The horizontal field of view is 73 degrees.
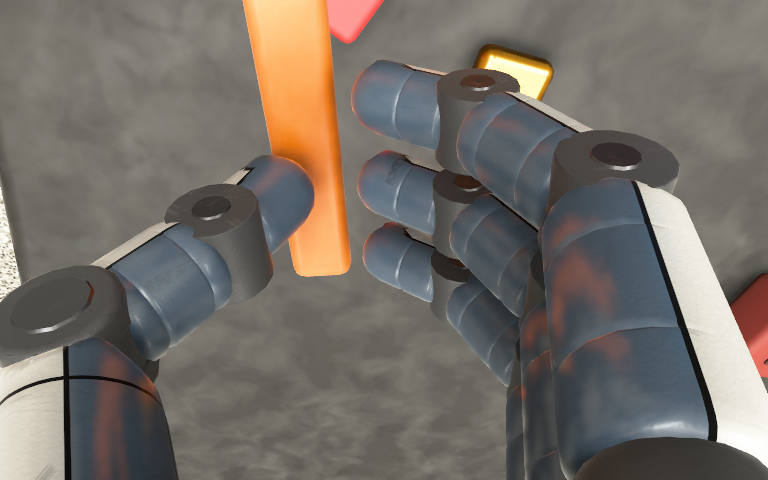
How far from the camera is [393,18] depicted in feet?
1.027

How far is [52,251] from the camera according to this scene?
0.417 m

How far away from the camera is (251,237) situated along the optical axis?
0.108 m

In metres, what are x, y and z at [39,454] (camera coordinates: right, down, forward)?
(-0.044, 0.027, 0.066)

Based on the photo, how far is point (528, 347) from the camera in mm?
86

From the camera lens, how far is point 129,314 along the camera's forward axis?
9.1 cm

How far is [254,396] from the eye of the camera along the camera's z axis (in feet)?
1.821

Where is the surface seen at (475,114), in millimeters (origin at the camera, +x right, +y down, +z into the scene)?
(17, -23, 95)

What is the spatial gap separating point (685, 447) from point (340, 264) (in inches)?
4.79

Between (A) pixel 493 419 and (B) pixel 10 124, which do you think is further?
(A) pixel 493 419

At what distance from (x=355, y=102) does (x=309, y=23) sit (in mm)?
20

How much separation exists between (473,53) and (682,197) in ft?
0.696

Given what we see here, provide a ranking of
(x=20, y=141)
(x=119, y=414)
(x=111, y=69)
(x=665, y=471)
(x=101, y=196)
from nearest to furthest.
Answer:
(x=665, y=471), (x=119, y=414), (x=111, y=69), (x=20, y=141), (x=101, y=196)

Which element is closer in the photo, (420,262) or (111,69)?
(420,262)

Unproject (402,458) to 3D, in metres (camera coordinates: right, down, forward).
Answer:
(0.023, 0.274, 0.652)

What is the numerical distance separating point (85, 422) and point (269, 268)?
0.054 meters

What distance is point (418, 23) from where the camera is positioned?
12.42 inches

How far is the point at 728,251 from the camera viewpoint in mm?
447

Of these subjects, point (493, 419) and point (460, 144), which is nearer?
point (460, 144)

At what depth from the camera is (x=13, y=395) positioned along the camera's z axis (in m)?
0.075

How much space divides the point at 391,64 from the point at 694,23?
0.300 meters

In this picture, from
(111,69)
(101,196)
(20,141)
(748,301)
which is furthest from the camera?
(748,301)

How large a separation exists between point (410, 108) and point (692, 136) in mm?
348
